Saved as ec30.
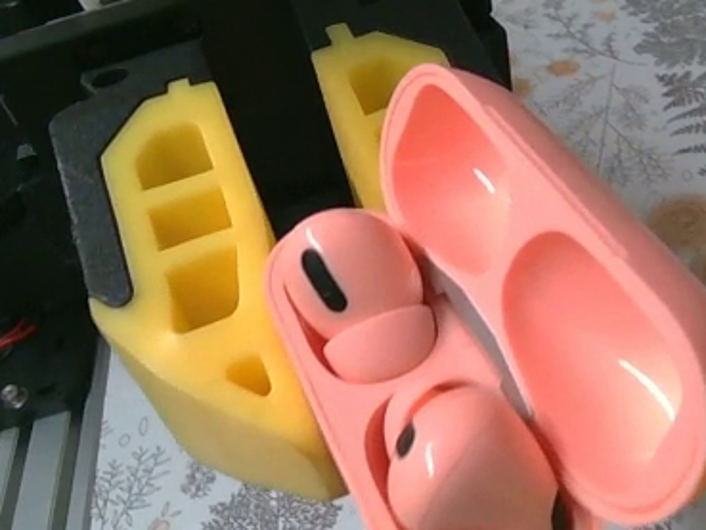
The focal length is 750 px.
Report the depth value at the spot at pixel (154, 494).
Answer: 35.6 cm
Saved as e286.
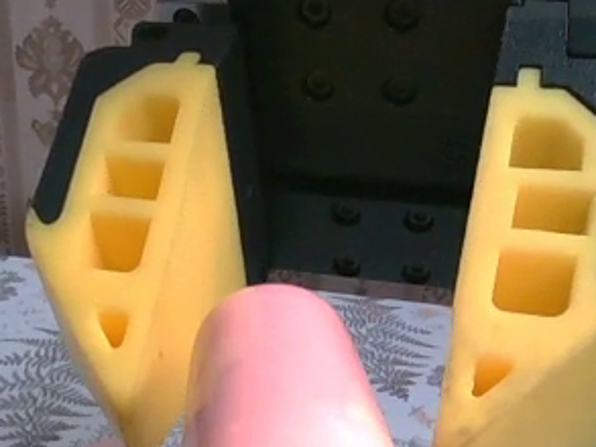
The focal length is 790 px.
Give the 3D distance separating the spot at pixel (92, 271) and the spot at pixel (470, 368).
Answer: 5.8 cm
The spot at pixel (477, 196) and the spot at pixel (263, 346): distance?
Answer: 4.7 cm
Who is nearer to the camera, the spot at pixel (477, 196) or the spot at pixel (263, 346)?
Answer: The spot at pixel (263, 346)
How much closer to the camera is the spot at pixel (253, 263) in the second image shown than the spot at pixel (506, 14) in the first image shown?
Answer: 41.1 cm
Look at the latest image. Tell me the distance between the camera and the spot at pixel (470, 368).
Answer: 10.3 cm
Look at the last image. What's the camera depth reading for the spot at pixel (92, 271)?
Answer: 12.0 cm
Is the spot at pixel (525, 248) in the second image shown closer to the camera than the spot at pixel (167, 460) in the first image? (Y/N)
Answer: Y
